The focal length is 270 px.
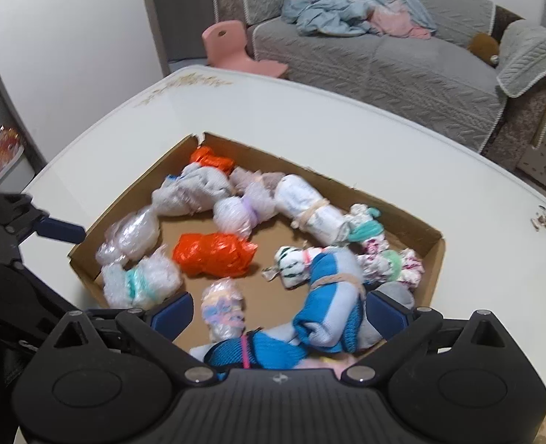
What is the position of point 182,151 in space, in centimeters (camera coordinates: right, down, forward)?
(-11.5, -8.9, 32.6)

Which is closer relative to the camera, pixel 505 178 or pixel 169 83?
pixel 505 178

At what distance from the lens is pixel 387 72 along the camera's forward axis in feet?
2.735

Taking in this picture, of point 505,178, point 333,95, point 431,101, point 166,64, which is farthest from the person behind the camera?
point 166,64

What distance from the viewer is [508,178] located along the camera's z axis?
315 millimetres

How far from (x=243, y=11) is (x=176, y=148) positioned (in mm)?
1081

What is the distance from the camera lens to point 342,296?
186mm

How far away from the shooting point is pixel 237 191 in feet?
0.961

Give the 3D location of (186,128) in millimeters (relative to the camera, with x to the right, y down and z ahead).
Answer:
(-145, -157, 425)

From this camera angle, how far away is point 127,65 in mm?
1060

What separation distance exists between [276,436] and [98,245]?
1.006 ft

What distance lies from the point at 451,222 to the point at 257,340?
260mm

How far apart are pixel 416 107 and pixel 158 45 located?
1.284 metres

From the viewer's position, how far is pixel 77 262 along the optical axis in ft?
0.796

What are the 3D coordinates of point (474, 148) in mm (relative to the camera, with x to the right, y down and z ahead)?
(762, -287, 807)

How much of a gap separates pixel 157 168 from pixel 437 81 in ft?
3.077

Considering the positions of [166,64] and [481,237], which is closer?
[481,237]

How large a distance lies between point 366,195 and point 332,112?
0.226 m

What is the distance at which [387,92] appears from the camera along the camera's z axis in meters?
0.894

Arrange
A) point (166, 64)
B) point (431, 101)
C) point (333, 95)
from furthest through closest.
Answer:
point (166, 64)
point (431, 101)
point (333, 95)

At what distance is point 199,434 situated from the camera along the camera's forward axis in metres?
0.035

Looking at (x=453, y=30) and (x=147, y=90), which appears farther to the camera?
(x=453, y=30)

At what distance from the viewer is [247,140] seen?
388 millimetres
